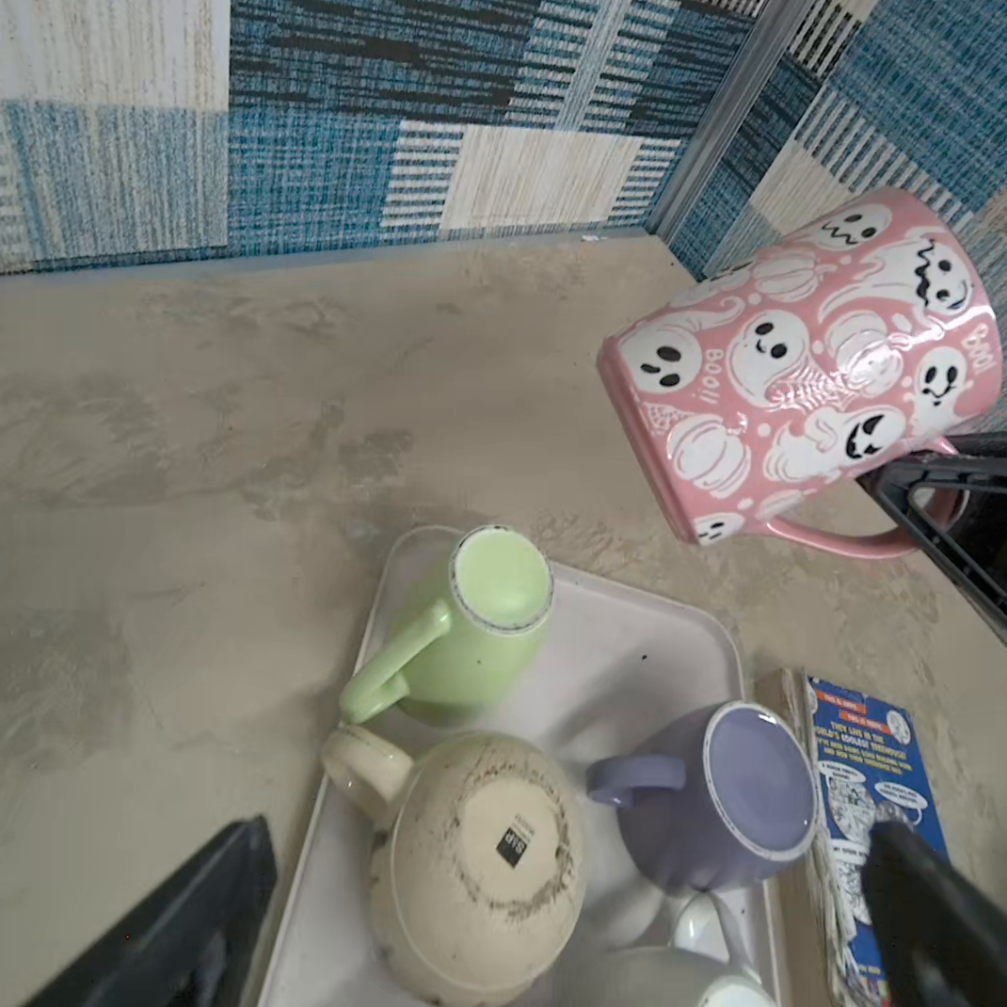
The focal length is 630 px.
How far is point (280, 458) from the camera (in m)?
0.431
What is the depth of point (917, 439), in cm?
21.8
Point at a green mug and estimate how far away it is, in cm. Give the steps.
Location: (450, 663)
Edge pixels: (406, 710), (532, 543)
Size in the image = √((532 − 406)² + (710 − 543)²) = 209 px
Actual size ≈ 11.6 cm
Depth = focal length × actual size ÷ size in the image = 630 × 11.6 ÷ 209 = 35.0 cm
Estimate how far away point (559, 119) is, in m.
0.660
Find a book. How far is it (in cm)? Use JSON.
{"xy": [858, 738], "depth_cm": 45.9}
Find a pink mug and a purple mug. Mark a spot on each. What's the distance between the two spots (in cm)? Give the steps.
Pink mug: pixel (814, 365), depth ≈ 20.3 cm
Purple mug: pixel (713, 792), depth ≈ 32.4 cm
Difference in the image plane ≈ 19.3 cm
Depth difference = 32.4 − 20.3 = 12.1 cm
Total distance = √(difference in the image plane² + depth difference²) = √(19.3² + 12.1²) = 22.8 cm
